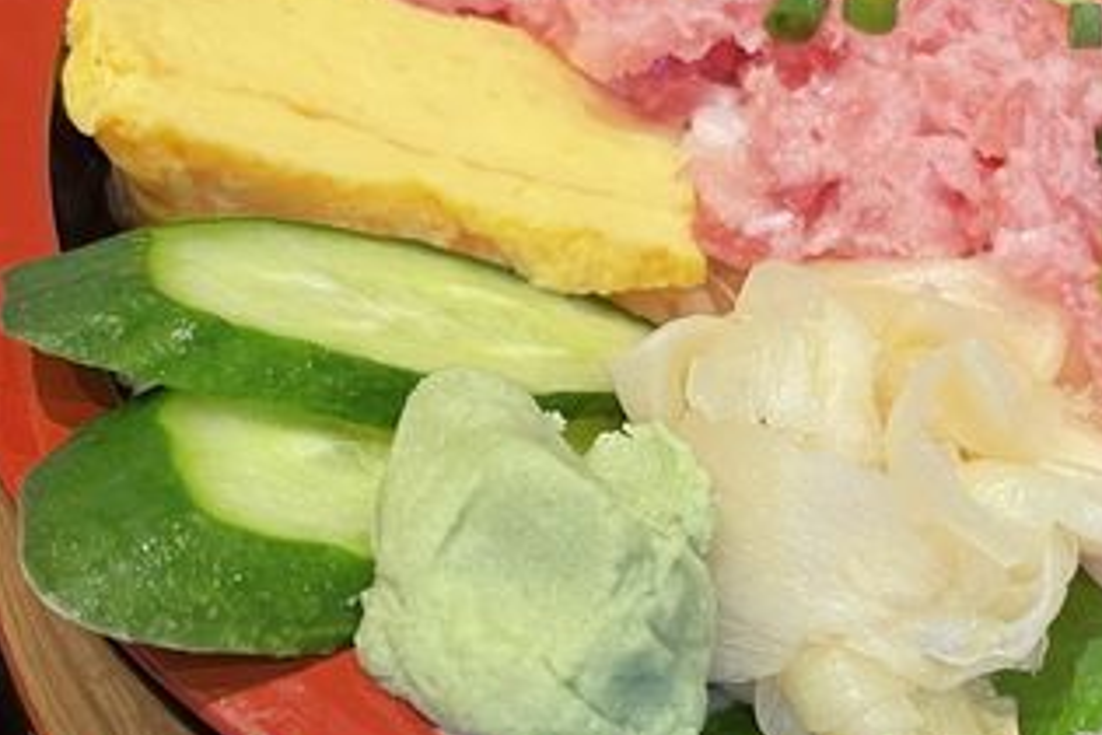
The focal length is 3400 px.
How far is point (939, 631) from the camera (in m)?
0.293
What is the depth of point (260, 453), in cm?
29.0
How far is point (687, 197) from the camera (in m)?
0.343
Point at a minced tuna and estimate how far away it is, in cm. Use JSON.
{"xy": [1044, 162], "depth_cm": 33.9}
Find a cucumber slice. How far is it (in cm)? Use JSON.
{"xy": [309, 316], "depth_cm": 30.0}
